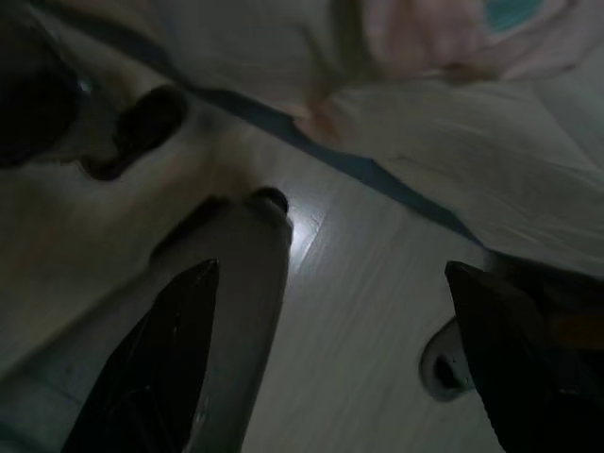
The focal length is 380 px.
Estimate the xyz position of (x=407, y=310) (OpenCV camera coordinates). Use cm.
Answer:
(18.1, 15.5, 65.9)

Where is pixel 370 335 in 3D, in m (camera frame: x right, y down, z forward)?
(0.117, 0.199, 0.658)

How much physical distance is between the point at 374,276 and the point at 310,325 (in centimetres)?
13.5

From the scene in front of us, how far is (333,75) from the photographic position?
0.833 feet

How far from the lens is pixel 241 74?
1.019 ft

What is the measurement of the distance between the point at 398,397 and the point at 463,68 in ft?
2.100

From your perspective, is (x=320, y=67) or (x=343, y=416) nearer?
(x=320, y=67)

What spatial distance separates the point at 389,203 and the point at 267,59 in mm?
412

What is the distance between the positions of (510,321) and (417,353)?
648mm

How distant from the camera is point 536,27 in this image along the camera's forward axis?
155mm

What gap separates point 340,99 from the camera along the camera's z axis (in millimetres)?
283

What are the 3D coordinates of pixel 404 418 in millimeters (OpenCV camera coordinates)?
(183, 357, 682)

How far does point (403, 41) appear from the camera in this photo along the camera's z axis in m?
0.169

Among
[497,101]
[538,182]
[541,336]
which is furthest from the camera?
[538,182]

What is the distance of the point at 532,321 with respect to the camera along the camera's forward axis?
3.13 inches

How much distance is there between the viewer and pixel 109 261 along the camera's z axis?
1.955 feet

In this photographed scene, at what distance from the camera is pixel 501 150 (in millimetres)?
253

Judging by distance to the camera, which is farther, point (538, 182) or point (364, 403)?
point (364, 403)

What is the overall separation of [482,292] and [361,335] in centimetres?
59.6

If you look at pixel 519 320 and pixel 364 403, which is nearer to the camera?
pixel 519 320

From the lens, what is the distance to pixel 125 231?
59.6cm

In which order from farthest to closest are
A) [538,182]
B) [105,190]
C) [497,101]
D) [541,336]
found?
[105,190] → [538,182] → [497,101] → [541,336]
